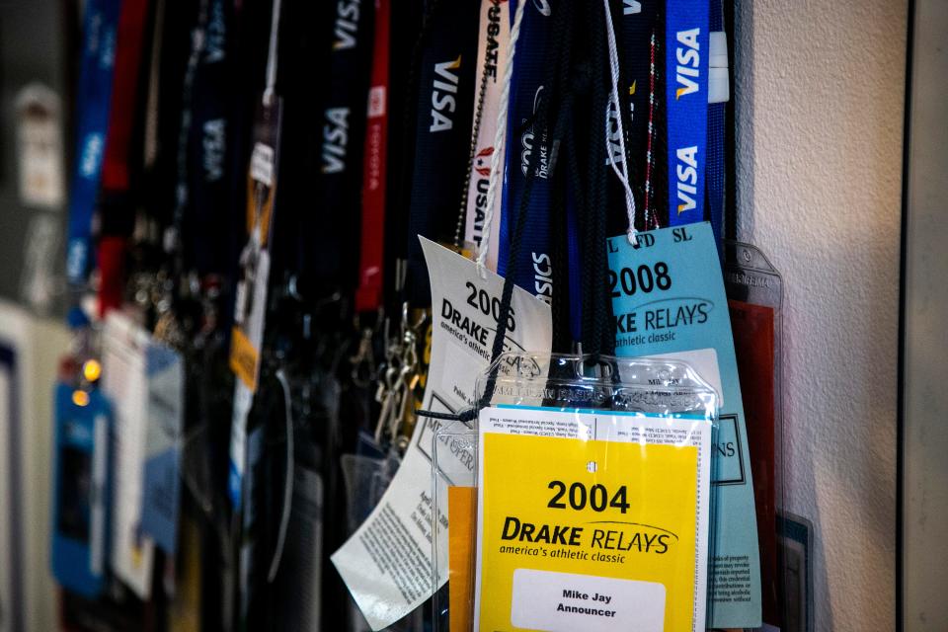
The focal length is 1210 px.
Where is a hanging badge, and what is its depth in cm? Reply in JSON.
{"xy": [252, 286], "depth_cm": 65.0}
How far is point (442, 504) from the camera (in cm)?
52.8
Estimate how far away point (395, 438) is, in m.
0.598
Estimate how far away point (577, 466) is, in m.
0.492
